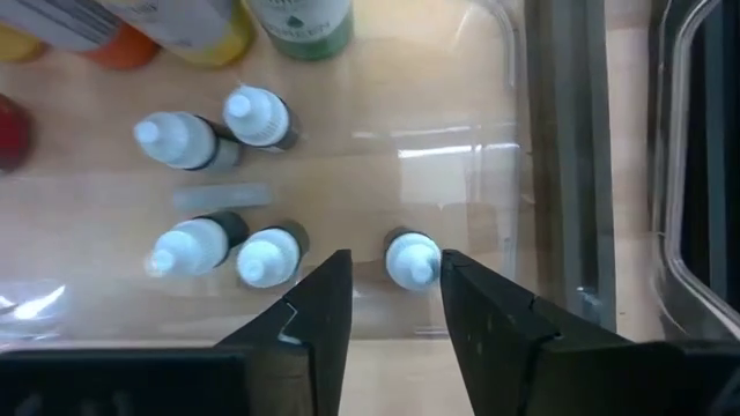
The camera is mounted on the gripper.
<question>find the forward offset of the tiny pale-capped bottle near (411,259) from the fingertips along the gripper's pointing direction</question>
<answer>1.0 centimeters</answer>
